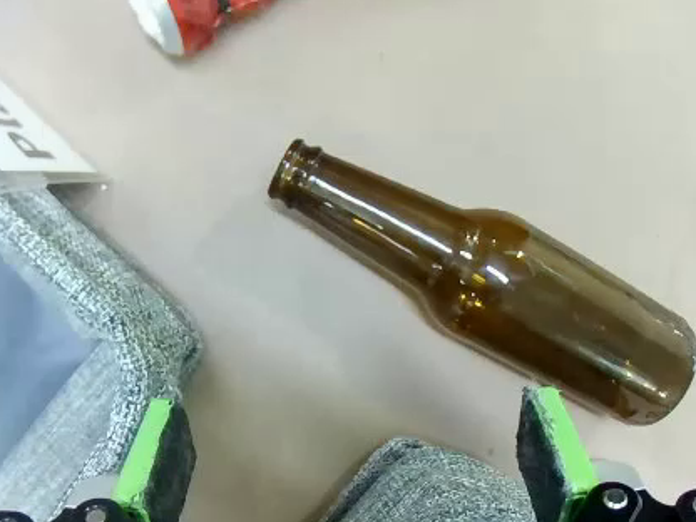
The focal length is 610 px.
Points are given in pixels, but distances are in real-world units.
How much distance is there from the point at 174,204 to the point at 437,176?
11.5cm

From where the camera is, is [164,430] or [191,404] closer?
[164,430]

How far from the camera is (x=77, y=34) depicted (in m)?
0.25

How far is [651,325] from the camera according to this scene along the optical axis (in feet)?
0.74

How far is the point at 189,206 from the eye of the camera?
247mm

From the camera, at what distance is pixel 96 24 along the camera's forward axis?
24.8 centimetres

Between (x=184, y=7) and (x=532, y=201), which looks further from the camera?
(x=532, y=201)

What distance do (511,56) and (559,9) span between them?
0.148 ft

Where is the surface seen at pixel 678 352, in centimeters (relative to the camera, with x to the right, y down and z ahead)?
(13.8, 3.8, 22.5)

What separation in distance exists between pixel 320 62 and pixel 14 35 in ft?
0.48

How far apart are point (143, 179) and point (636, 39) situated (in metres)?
0.27

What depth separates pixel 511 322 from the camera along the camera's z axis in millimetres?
217

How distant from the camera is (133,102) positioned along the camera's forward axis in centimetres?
24.7

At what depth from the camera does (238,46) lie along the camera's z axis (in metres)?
0.26

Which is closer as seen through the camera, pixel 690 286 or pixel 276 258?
pixel 276 258

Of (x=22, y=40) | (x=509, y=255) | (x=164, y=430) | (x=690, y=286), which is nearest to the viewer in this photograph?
(x=164, y=430)

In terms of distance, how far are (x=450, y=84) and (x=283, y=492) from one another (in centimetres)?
19.7

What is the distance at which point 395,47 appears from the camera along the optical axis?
268mm

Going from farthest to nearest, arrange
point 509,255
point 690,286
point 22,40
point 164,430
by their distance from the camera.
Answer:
point 690,286 > point 22,40 > point 509,255 > point 164,430

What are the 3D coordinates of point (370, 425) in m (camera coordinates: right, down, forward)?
(0.010, 0.070, 0.249)

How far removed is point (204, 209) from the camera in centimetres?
24.8

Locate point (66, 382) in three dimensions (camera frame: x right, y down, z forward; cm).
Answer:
(-10.9, 4.7, 21.3)

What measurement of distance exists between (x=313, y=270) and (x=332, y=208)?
0.04 m
